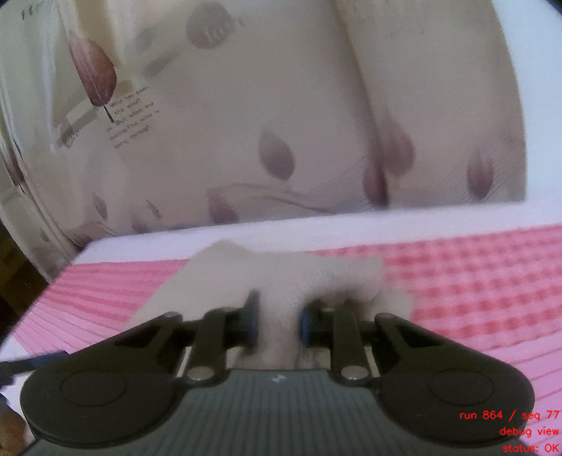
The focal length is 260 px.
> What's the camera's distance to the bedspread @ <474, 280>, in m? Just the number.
0.222
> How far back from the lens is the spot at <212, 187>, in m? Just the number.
0.448
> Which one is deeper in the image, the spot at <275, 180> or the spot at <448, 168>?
spot at <275, 180>
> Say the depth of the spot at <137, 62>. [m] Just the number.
0.308
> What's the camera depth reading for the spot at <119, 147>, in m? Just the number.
0.373
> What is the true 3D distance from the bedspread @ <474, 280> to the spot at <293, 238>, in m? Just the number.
0.254
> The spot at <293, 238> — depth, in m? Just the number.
0.387
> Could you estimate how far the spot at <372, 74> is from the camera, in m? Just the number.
0.238
